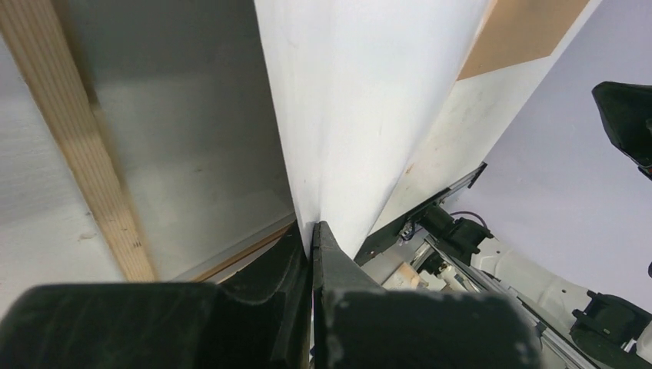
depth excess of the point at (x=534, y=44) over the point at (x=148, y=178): 13 in
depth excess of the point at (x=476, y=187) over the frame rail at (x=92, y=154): 32 in
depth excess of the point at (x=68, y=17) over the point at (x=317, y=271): 1 in
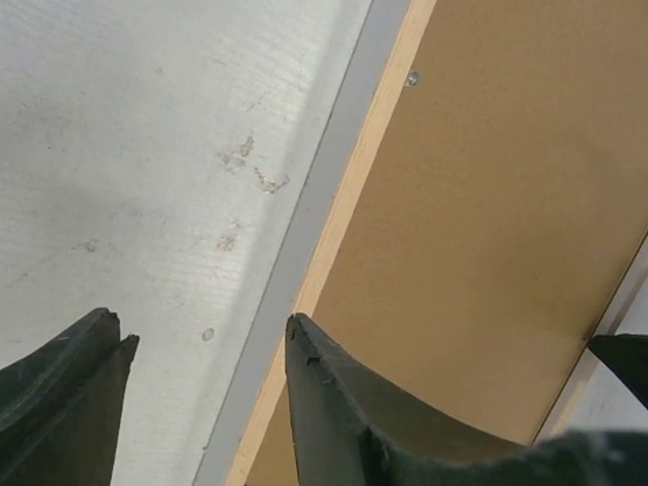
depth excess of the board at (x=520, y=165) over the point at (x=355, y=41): 4 in
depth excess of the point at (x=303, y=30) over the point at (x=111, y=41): 2 in
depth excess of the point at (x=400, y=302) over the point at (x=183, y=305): 3 in
